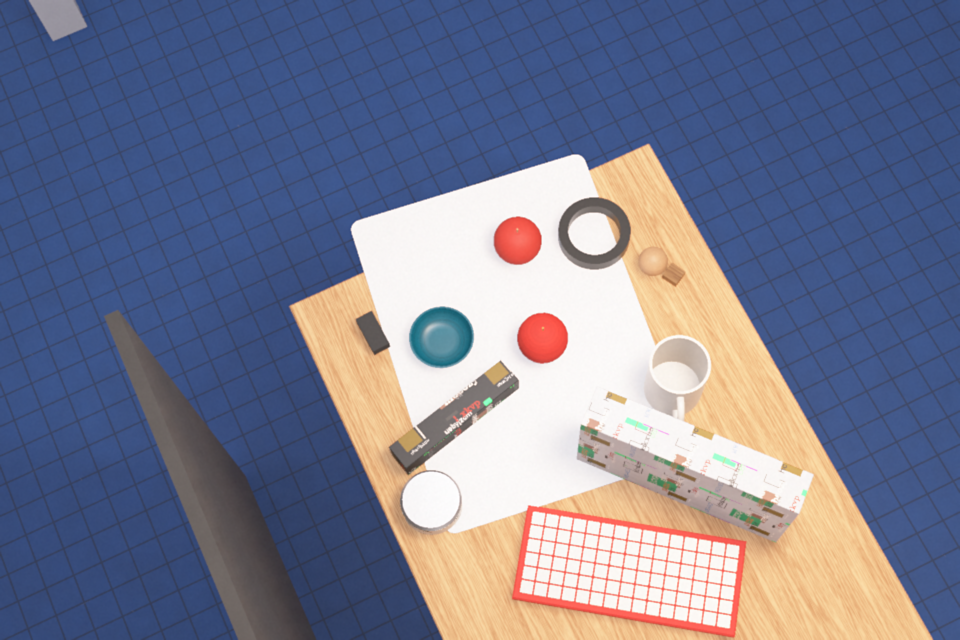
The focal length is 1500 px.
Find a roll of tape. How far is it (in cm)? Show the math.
Pixel: (605, 210)
Endpoints: (558, 233), (630, 233)
Span in the image = 630 − 558 = 72 px
True span ≈ 10.4 cm
Distance from the camera = focal length × true span / span in the image = 1500 × 10.4 / 72 = 216.7 cm
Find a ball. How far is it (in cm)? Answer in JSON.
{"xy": [653, 261], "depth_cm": 215.0}
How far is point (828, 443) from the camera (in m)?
2.838
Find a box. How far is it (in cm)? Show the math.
Pixel: (691, 465)
Endpoints: (582, 421), (799, 510)
Span in the image = √((799 − 582)² + (510 − 421)²) = 235 px
True span ≈ 29.2 cm
Distance from the camera = focal length × true span / span in the image = 1500 × 29.2 / 235 = 186.4 cm
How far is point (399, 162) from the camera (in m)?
3.060
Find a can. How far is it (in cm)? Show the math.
Pixel: (431, 502)
Endpoints: (431, 470), (431, 534)
Span in the image = 534 − 470 = 64 px
True span ≈ 8.8 cm
Distance from the camera = focal length × true span / span in the image = 1500 × 8.8 / 64 = 206.3 cm
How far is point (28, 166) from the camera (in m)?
3.083
